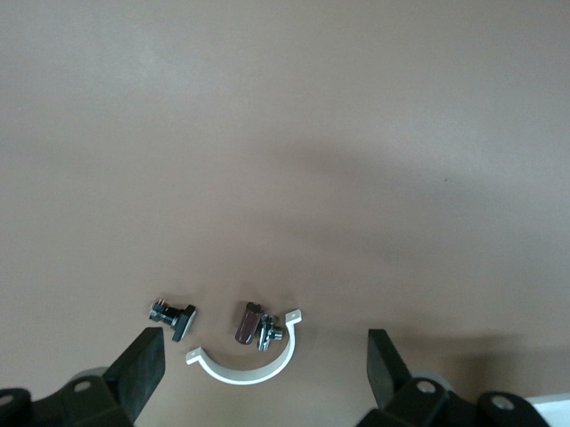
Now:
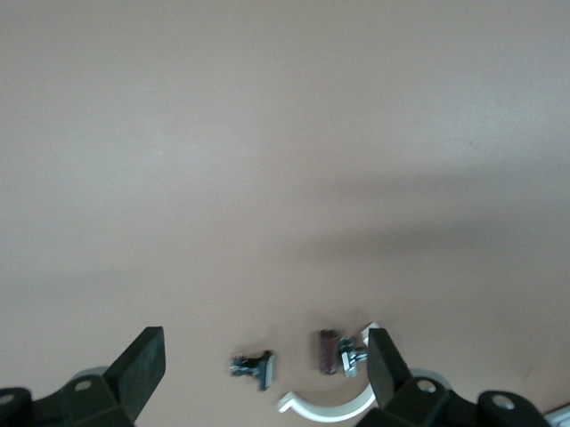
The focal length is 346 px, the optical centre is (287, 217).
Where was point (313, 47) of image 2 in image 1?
[341, 28]
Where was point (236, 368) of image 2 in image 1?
[156, 314]
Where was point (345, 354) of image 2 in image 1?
[263, 329]
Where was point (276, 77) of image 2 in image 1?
[293, 44]
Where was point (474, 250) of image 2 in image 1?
[409, 274]
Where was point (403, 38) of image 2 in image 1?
[427, 56]
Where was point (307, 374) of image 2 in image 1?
[222, 336]
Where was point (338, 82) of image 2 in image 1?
[352, 74]
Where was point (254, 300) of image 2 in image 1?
[194, 255]
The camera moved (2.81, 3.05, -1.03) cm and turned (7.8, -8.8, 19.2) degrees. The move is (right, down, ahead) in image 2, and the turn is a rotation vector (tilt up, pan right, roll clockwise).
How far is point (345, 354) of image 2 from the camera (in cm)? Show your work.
Same point in image 1: (263, 329)
Lens distortion: small
With the camera's turn undone = (263, 329) rotated by (-7.8, 8.8, -19.2) degrees = (364, 377)
Shift in y = 377 − 354 = 23 px
Pixels from centre = 377 − 217 = 160 px
Depth = (focal length × move down − pixels from centre × move ahead) / shift = (346 × 3.05 − 160 × (-1.03)) / 23 = (1055.3 − (-164.8)) / 23 = 1220.1 / 23 = 53.0 cm
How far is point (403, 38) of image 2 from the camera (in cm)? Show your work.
Same point in image 1: (427, 56)
Lens distortion: small
With the camera's turn undone = (427, 56) rotated by (-7.8, 8.8, -19.2) degrees = (426, 57)
Shift in x = 426 − 403 = 23 px
Pixels from centre = 426 − 287 = 139 px
Depth = (focal length × move right − pixels from centre × move ahead) / shift = (346 × 2.81 − 139 × (-1.03)) / 23 = (972.26 − (-143.17)) / 23 = 1115.43 / 23 = 48.5 cm
